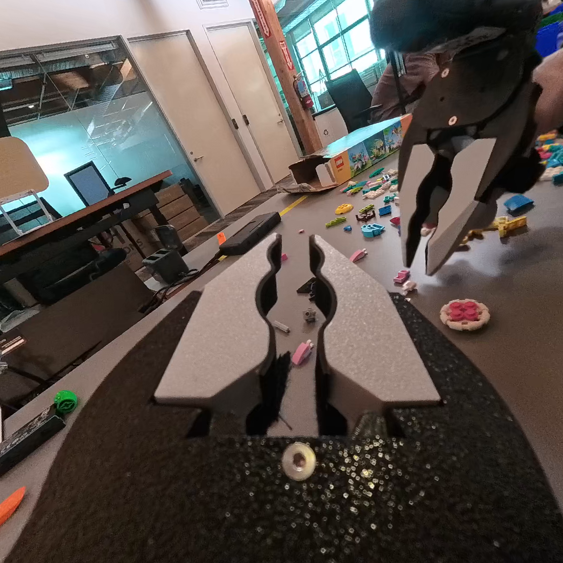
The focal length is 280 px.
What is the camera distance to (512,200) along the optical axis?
0.865 ft

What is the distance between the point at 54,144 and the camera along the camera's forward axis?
308.8 centimetres

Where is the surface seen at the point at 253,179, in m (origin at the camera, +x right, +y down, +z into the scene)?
(-0.462, -1.737, 4.715)

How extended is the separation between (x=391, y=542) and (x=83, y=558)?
4.4 centimetres

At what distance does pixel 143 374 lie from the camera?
0.07 metres

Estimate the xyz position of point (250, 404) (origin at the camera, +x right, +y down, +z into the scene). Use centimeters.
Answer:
(-0.8, 3.1, 7.4)

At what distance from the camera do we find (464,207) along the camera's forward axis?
0.617 feet

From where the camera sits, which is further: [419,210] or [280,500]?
[419,210]

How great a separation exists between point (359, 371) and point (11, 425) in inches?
17.11

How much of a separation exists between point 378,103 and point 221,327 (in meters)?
2.29

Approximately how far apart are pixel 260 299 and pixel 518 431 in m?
0.07

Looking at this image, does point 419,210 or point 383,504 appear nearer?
point 383,504

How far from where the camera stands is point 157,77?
3.61 m

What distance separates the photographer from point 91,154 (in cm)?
330.1

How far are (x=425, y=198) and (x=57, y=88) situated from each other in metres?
4.31

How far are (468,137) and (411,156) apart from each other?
0.04 meters

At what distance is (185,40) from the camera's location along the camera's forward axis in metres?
3.78

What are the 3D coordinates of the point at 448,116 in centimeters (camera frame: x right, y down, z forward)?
(12.4, -12.3, 19.6)

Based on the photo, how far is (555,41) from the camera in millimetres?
1094

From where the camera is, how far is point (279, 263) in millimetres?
125
